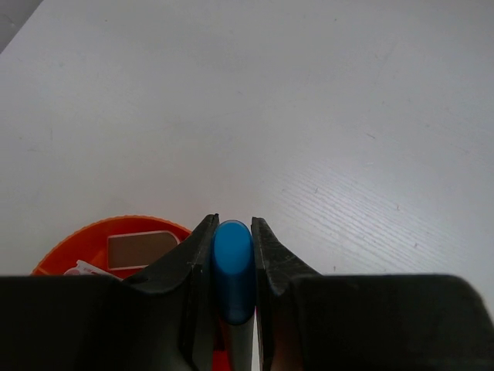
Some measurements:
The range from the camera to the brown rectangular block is 22.5 centimetres.
